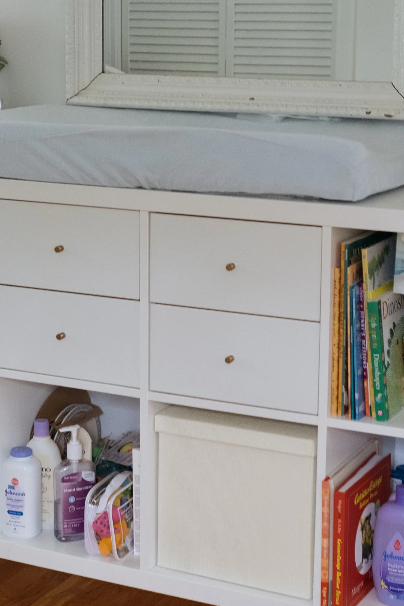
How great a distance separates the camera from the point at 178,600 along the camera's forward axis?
2.23m

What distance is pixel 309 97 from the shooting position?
1979 mm

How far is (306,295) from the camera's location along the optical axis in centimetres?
173

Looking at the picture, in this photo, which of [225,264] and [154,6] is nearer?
[225,264]

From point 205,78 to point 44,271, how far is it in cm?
48

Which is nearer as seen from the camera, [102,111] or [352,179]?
[352,179]

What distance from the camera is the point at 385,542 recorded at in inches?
72.4

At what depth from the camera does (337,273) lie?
171 cm

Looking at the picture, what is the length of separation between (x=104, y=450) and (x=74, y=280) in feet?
1.67

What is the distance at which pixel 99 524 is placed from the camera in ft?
6.54

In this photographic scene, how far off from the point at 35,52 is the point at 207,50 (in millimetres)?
441

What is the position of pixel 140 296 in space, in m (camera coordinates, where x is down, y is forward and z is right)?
(-0.01, 1.85, -0.10)

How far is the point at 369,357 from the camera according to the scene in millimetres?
1735

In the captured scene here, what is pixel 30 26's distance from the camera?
2282mm

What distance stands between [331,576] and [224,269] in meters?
0.51

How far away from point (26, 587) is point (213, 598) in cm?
53

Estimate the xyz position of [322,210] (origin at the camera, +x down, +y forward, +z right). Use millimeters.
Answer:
(-140, 1671, 183)

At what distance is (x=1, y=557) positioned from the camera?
217 centimetres

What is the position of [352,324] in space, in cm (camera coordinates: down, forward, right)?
(3, 174, 24)

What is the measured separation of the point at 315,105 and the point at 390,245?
321 mm

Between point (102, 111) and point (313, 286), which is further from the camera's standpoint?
point (102, 111)
